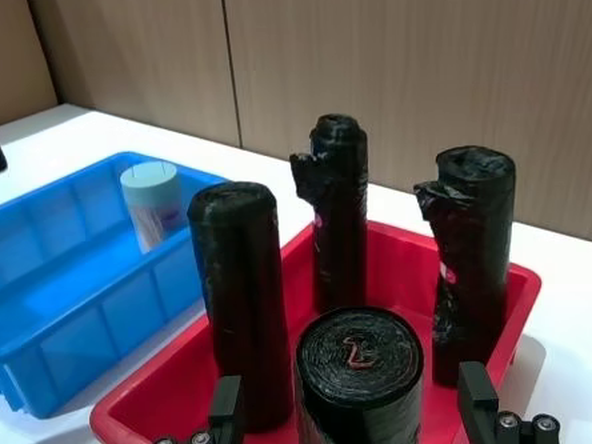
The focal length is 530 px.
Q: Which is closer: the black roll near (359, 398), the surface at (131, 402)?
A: the black roll near (359, 398)
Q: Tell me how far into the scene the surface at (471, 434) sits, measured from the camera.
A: 142 millimeters
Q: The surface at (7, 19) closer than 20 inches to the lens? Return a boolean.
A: false
